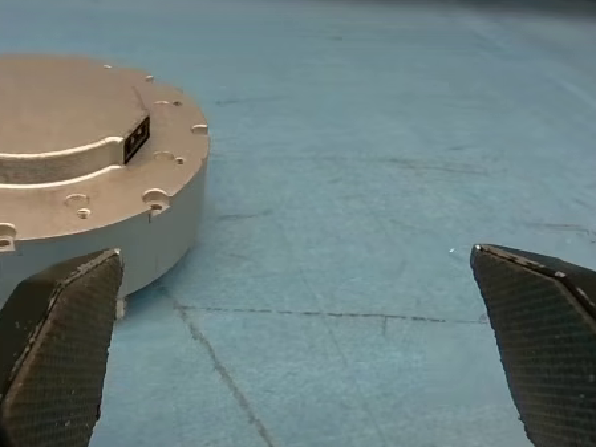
| 3D distance between the spot at (x=328, y=21) and the motor housing at pixel (x=31, y=243) | 34 cm |
| 3D distance between the spot at (x=288, y=328) and the spot at (x=578, y=393) | 9 cm |
| 3D distance between the spot at (x=501, y=251) and the spot at (x=371, y=426) | 6 cm |
